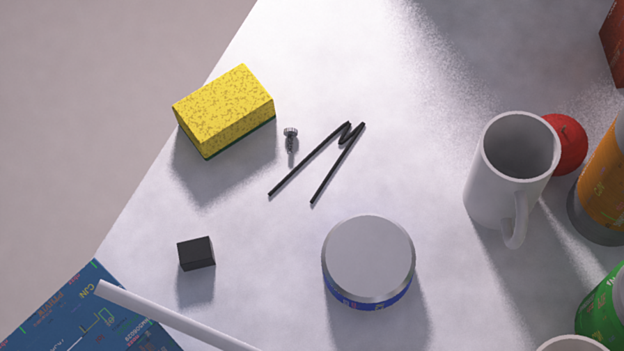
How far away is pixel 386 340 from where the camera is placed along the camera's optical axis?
0.695m

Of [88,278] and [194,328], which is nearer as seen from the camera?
[194,328]

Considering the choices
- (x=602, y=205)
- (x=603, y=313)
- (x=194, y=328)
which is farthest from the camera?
(x=602, y=205)

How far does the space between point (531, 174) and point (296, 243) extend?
0.230 metres

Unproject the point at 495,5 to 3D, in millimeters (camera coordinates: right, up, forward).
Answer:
(199, 184, 842)

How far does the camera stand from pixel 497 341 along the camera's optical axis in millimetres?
690

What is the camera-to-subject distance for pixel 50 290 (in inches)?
62.70

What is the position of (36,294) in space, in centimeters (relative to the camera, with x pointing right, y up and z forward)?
(-56.3, -24.4, 159.0)

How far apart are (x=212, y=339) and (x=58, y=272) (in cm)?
140.6

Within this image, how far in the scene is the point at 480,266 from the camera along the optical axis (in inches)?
28.35

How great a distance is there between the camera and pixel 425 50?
822 millimetres

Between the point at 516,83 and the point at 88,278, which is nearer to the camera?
the point at 88,278

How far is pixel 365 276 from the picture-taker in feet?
2.246

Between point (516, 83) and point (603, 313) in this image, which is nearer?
point (603, 313)

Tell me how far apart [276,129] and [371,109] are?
0.099m

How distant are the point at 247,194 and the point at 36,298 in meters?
0.992

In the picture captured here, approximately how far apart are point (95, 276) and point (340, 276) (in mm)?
220

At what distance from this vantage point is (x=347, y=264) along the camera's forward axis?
690 mm

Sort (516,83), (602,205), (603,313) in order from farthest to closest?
(516,83) > (602,205) > (603,313)

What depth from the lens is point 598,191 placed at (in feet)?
2.160

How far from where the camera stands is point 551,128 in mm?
654

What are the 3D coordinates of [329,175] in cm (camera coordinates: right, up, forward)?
(1.7, 0.0, 76.2)

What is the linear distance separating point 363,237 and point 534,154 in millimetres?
172
